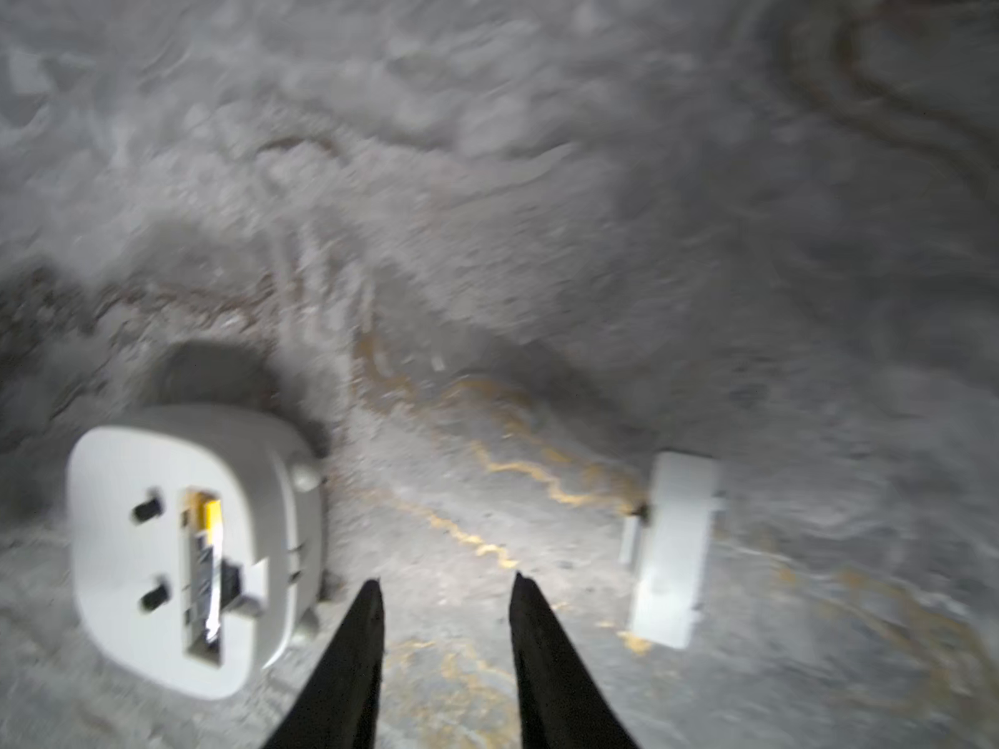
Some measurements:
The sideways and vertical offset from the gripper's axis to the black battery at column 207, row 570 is 8.6 cm to the left and 3.7 cm down.
